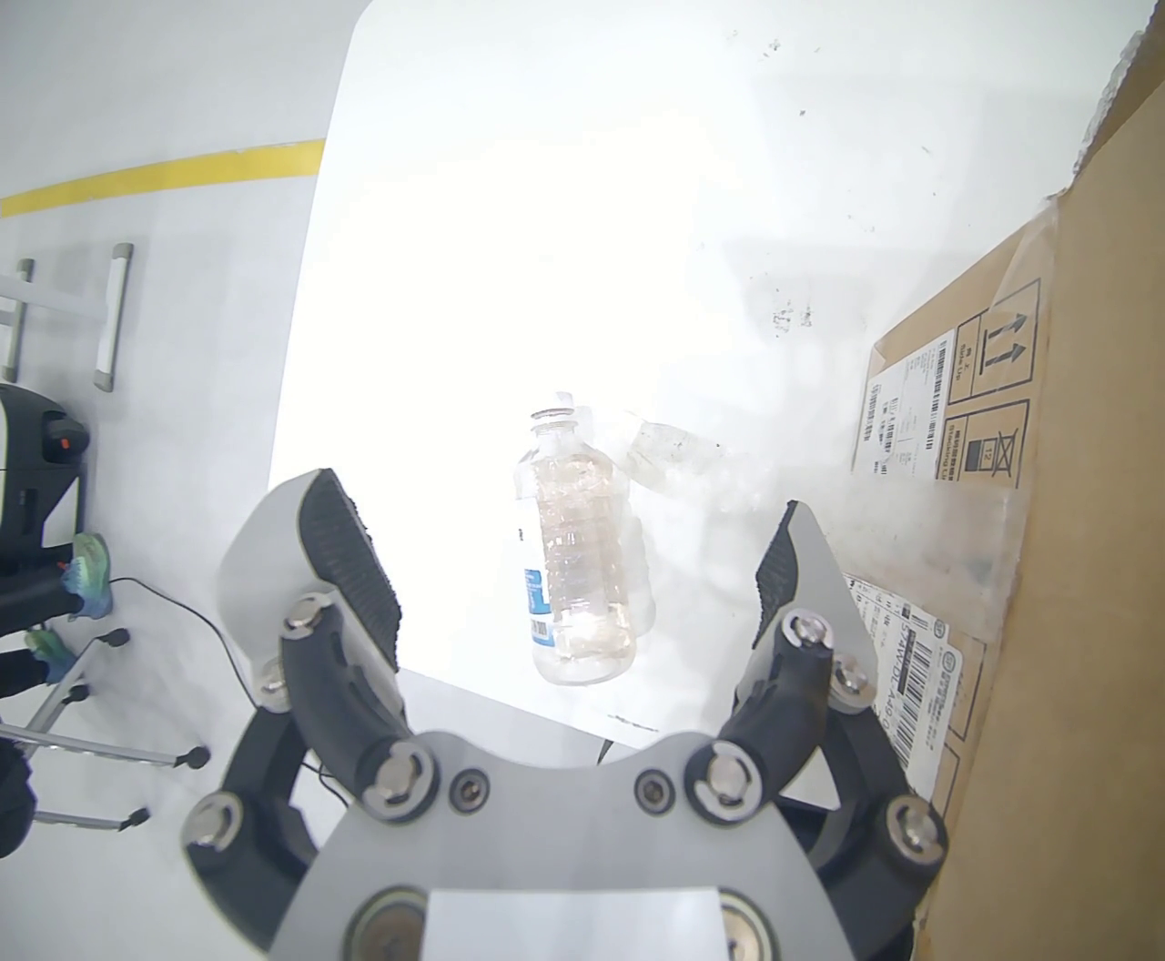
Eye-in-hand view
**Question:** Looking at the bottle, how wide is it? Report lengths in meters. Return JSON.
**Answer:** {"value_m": 0.067}

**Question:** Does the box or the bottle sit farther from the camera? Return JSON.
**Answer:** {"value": "bottle"}

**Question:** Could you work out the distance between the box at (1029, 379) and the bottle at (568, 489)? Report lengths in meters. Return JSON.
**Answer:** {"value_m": 0.210}

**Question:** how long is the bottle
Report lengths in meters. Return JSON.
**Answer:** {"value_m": 0.197}

